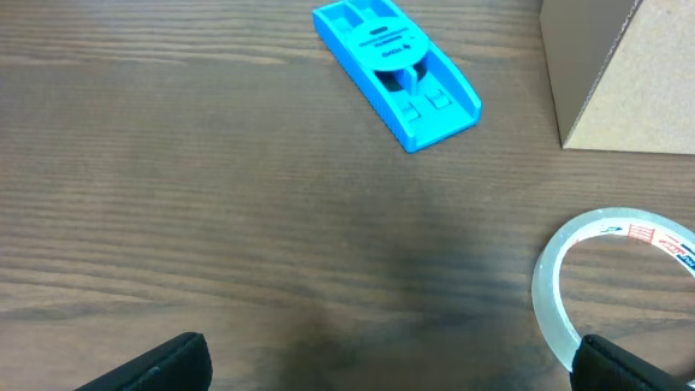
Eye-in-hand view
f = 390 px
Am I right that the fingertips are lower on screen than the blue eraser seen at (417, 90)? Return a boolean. true
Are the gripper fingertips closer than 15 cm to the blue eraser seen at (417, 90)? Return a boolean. false
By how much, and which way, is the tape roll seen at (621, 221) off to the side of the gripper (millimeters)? right by 119 mm
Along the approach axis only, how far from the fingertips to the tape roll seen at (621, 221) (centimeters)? 10.5 cm
